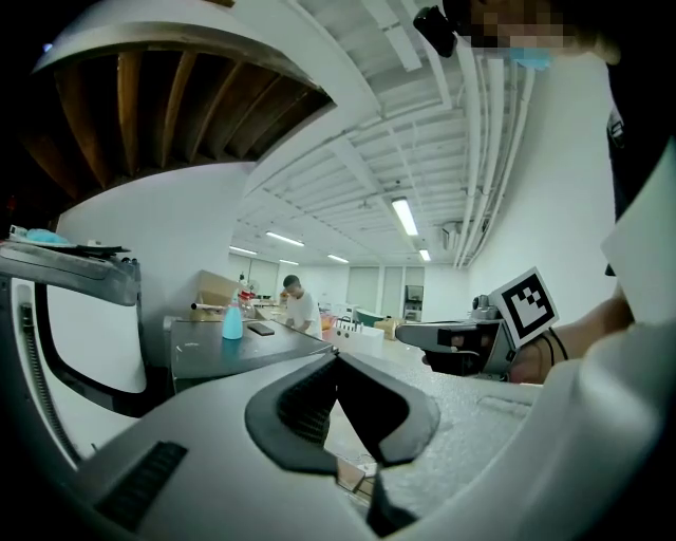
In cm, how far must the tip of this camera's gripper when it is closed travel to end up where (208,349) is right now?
57.4

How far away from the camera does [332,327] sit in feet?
11.739

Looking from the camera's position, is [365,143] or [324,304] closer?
[365,143]

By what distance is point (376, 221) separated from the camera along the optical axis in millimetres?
3387

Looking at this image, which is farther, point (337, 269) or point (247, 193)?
point (337, 269)

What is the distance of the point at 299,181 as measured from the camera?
2.297 m

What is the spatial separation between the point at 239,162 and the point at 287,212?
64.30 inches

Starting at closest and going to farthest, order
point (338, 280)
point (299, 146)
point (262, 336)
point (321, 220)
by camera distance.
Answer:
point (262, 336) → point (299, 146) → point (321, 220) → point (338, 280)

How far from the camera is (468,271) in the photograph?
4455 millimetres

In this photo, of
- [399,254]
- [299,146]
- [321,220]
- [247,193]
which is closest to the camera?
[299,146]

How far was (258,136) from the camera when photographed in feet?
3.866

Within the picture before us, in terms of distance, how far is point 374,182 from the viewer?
1.957 m

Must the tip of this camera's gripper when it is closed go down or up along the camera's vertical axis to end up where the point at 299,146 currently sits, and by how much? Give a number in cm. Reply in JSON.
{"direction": "up", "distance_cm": 130.9}

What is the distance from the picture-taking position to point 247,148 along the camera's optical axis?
4.347 ft

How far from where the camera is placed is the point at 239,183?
65.73 inches

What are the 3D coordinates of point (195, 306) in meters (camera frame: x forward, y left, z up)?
(0.770, 0.852, -0.216)

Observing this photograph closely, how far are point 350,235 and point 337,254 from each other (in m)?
1.429

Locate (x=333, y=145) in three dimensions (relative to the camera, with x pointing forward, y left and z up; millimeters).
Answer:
(1281, 15, 1224)

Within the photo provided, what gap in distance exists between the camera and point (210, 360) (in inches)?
13.96

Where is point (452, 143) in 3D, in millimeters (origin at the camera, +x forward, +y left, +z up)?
(1146, -1238, 1356)

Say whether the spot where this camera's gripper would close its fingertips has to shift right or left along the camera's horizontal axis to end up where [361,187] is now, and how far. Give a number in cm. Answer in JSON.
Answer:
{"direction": "right", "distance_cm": 41.8}

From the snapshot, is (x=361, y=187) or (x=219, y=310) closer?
(x=219, y=310)

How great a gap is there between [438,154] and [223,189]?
252.9cm

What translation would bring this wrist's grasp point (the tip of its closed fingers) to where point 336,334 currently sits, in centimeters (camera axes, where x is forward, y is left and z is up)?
(342.4, -2.9, -141.5)

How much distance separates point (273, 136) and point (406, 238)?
3.316m

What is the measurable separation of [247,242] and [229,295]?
4743 millimetres

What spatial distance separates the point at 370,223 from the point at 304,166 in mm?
2041
